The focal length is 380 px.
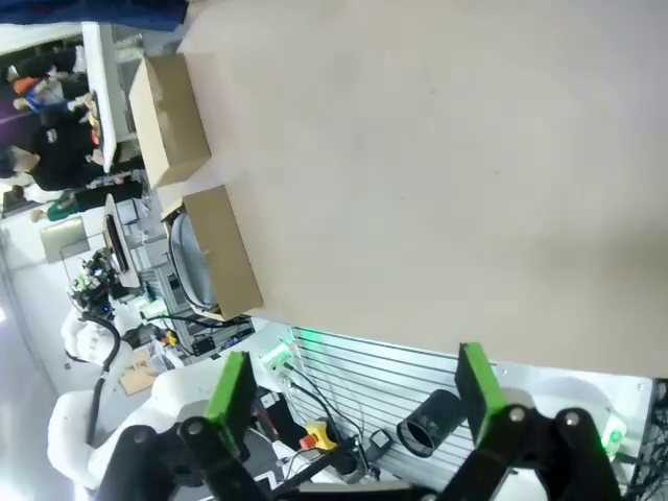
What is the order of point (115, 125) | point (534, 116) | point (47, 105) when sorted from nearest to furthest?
point (534, 116) < point (115, 125) < point (47, 105)

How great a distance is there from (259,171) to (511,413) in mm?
526

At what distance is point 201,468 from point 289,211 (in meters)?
0.468

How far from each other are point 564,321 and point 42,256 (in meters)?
6.921

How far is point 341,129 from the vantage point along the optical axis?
0.401 m

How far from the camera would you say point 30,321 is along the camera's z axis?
4.856m

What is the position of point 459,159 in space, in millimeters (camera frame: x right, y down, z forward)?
(108, -85, 306)

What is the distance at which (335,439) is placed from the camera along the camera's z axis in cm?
97.4

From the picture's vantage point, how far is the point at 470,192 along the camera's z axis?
1.017ft

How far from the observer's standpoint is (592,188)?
22.7 centimetres

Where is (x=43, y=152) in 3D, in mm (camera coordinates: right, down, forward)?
(-1892, -679, 1856)

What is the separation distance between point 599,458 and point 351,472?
3.198ft

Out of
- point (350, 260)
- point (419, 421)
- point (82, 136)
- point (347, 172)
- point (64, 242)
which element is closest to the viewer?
point (347, 172)

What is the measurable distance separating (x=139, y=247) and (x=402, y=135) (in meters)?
3.200

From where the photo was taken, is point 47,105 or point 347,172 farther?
point 47,105

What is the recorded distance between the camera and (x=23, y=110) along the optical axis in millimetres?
3654

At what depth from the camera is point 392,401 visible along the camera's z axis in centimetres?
74.8

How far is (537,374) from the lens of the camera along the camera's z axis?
44.8 centimetres

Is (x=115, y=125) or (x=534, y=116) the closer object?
(x=534, y=116)

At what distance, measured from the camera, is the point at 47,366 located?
506.7cm

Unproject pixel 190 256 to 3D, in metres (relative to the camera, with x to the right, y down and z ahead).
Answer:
(-0.292, -0.002, 0.724)

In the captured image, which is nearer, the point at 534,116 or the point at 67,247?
the point at 534,116

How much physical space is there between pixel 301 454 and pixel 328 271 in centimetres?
76.8
